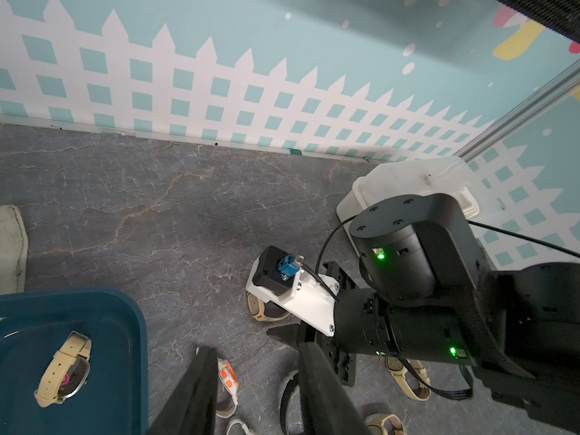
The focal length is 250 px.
Q1. How far off is the tan watch near (65, 376) from whoever took this picture (centimeters)? Round it.
A1. 22 cm

Q2. For alignment with the tan watch near (65, 376), how should the TCP move across and up or down in its own frame (centimeters)? Round it.
A2. Left by 17 cm, down by 13 cm

